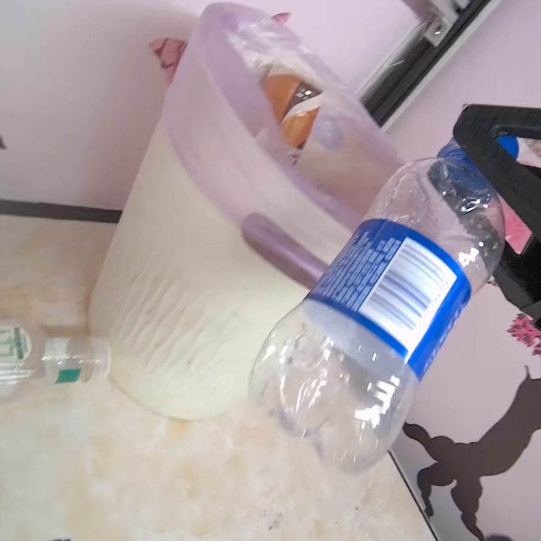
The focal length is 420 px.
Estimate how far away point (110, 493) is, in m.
0.387
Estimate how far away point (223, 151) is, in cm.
26.4
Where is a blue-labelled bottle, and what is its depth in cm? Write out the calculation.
Pixel: (348, 351)
Opposite edges: (328, 268), (442, 342)
Span in pixels = √((442 − 328)² + (342 − 268)²) = 136 px
Physical span ≈ 5.2 cm
Depth = focal length × physical span / span in pixels = 420 × 5.2 / 136 = 16.1 cm
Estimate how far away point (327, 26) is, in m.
0.552
